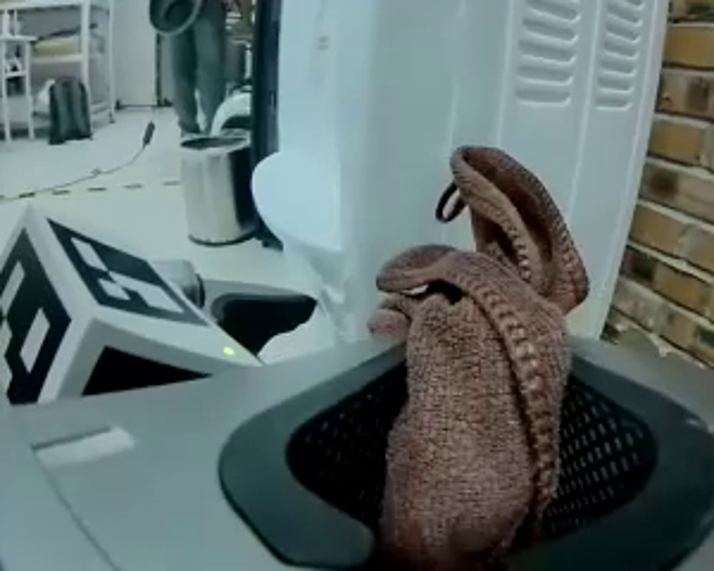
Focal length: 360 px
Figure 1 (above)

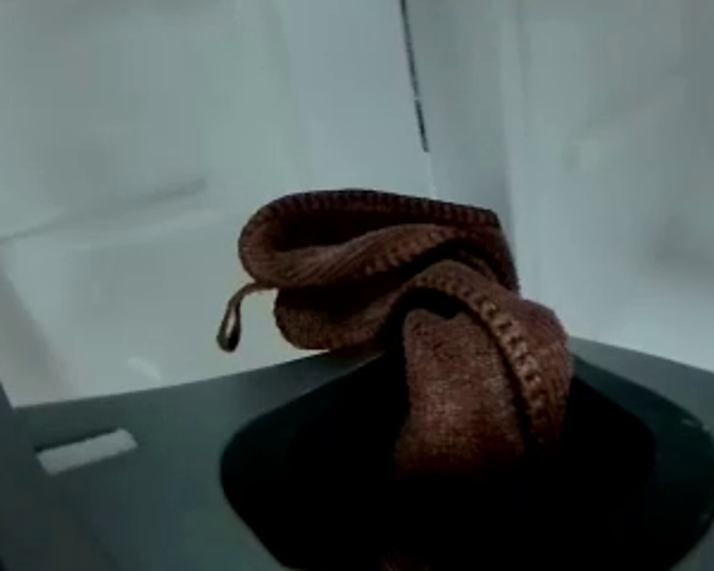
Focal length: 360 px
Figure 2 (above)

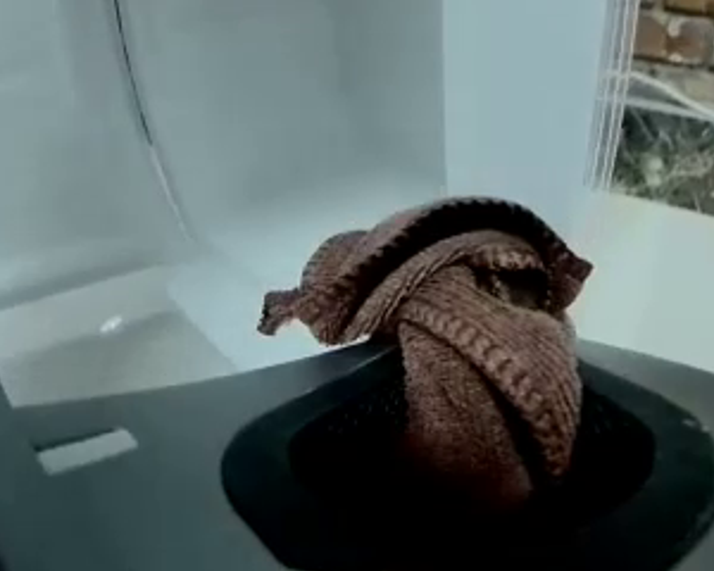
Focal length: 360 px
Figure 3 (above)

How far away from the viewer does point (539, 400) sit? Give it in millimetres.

76 mm

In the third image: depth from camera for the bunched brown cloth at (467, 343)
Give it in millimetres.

84 mm

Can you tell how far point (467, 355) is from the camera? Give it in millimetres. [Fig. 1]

81 mm

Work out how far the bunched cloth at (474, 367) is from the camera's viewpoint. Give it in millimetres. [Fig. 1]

79 mm

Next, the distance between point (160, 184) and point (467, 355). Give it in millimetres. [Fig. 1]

1913 mm

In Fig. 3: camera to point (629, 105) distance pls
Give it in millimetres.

284 mm

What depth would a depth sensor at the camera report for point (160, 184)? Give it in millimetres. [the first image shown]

1674 mm

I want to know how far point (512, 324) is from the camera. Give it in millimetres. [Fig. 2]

78 mm

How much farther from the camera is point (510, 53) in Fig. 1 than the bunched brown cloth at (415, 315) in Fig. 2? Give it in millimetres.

55 mm

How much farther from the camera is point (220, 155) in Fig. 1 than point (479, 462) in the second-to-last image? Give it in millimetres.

978 mm

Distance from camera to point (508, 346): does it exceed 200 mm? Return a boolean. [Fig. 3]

False

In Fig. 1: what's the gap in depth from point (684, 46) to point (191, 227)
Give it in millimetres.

977 mm

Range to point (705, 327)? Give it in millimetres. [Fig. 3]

219 mm

